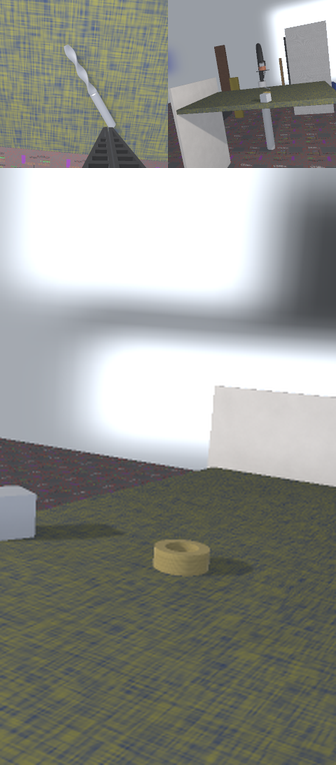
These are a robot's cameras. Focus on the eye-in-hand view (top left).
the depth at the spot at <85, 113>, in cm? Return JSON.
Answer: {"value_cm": 21.5}
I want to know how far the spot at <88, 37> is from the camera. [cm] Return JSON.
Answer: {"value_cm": 18.5}
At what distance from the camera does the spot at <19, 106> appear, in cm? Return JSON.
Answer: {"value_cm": 22.0}
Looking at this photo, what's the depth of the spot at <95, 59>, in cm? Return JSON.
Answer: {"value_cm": 19.2}
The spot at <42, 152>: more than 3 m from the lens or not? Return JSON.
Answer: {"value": false}
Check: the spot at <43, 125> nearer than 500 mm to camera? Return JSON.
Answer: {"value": true}
